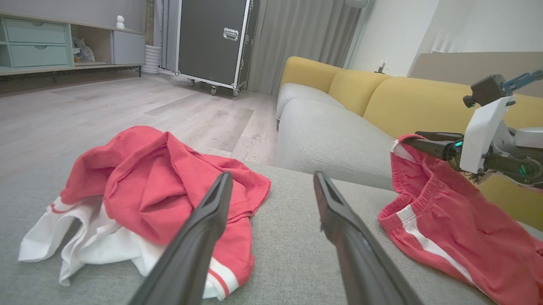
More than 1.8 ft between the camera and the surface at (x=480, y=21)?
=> Yes.
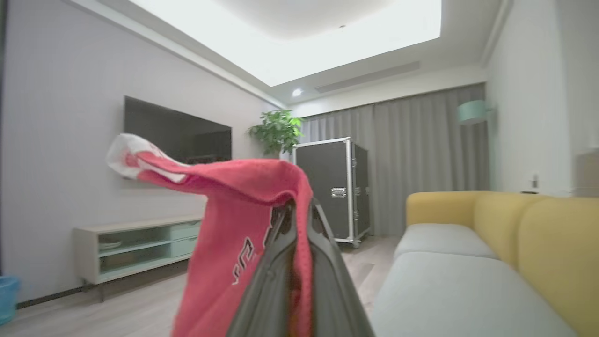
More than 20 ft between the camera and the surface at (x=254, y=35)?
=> No.
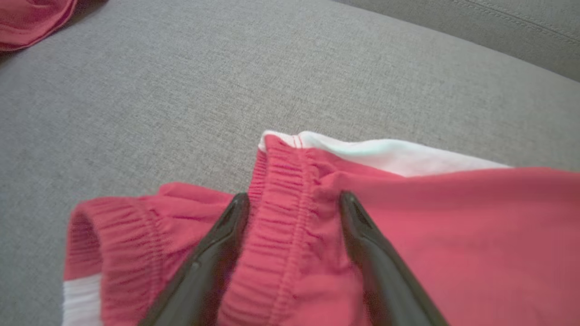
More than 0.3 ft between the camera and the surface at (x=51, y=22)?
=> Yes.
